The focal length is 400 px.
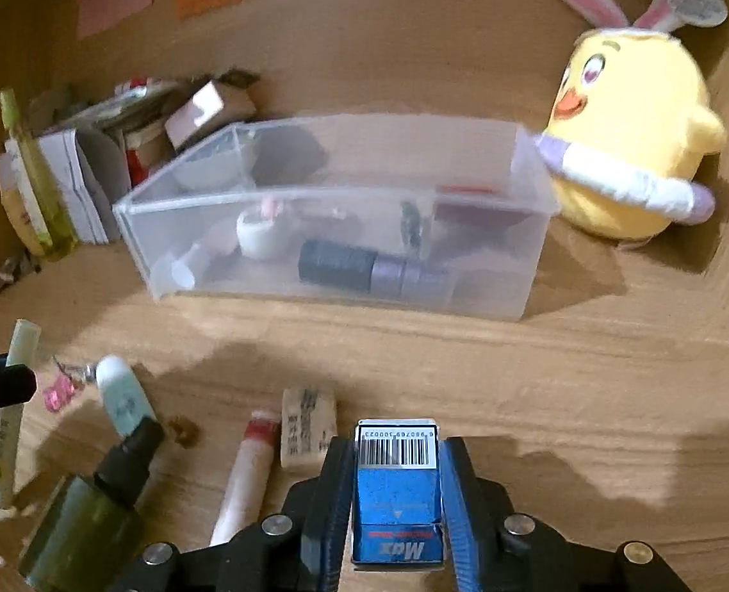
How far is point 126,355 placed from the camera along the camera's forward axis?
0.729 ft

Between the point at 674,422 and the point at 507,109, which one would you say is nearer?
the point at 674,422

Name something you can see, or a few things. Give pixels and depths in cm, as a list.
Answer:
- small blue cardboard box [396,497]: 10.0 cm

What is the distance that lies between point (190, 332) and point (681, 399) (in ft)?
0.952

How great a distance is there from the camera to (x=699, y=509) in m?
0.108

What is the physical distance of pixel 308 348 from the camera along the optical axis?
0.211 m

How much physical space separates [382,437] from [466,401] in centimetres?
7.1

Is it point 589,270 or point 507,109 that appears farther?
point 507,109

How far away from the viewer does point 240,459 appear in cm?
14.6

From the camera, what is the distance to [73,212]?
0.352m

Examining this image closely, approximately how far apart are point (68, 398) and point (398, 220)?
229 millimetres

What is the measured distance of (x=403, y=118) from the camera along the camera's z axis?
0.983ft

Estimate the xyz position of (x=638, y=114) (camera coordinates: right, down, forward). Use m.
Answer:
(0.171, -0.126, 0.191)

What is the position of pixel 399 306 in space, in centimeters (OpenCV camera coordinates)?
(2.0, 0.6, 22.9)

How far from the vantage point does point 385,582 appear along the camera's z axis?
11.3 centimetres

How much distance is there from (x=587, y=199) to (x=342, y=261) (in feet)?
0.557

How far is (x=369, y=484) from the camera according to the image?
0.340 feet

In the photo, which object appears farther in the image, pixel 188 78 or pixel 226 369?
pixel 188 78
